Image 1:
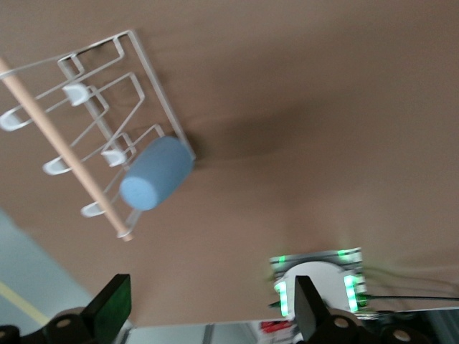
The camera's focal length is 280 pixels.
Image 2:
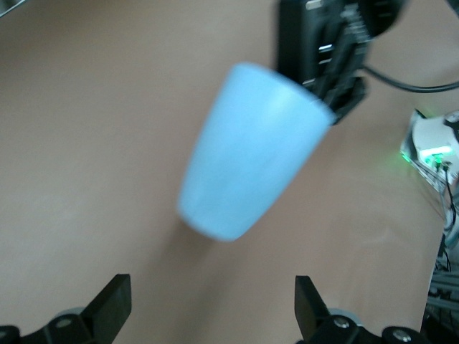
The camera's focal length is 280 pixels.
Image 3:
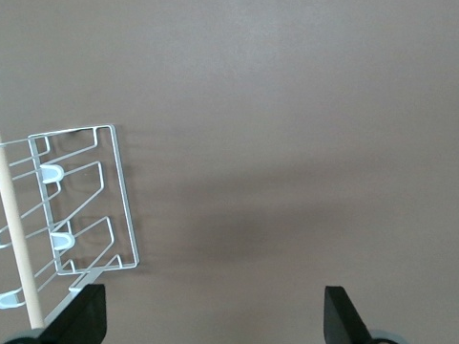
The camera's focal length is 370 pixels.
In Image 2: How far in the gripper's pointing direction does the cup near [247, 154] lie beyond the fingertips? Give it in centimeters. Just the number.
6.1
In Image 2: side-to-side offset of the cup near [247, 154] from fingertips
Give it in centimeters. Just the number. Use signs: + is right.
2.3
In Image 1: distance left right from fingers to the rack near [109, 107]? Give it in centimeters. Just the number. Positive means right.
-19.5
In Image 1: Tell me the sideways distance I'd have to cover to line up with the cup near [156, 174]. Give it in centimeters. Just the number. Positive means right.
-9.0
